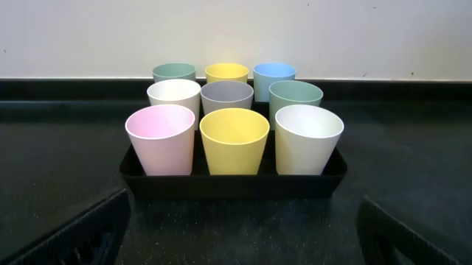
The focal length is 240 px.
> Looking at the picture, what's the actual width of the white cup, in inches?
2.6 inches
> Can you tell how far the white cup is from the camera, in inches?
9.6 inches
> Any idea how far the tray at [229, 183] is from the white cup at [308, 138], in inches?
3.9 inches
